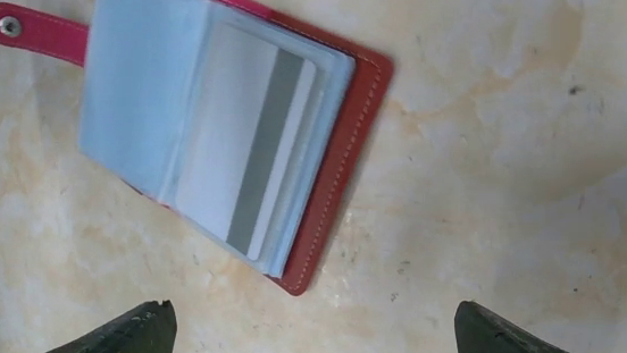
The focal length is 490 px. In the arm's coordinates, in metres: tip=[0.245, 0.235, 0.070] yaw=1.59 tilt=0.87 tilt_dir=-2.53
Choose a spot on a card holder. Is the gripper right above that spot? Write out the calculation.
Card holder: pixel (51, 35)
Where the gripper would land: (388, 275)
Error right in the image ≈ -0.175 m
Error up in the image ≈ 0.105 m
Image right, in the arm's axes = (cos(yaw), sin(yaw)) = (cos(1.59), sin(1.59)) = (-0.019, 1.000)
Image up, in the arm's axes = (-sin(yaw), cos(yaw)) = (-1.000, -0.019)
Move = error right × image right + error up × image up = -0.175 × (-0.019, 1.000) + 0.105 × (-1.000, -0.019) = (-0.102, -0.177) m
Target = tip + move = (0.245, 0.235) + (-0.102, -0.177) = (0.143, 0.058) m
Distance to move = √((-0.102)² + (-0.177)²) = 0.204 m
Lined up (within 0.02 m)? 0.204 ≥ 0.02, so no
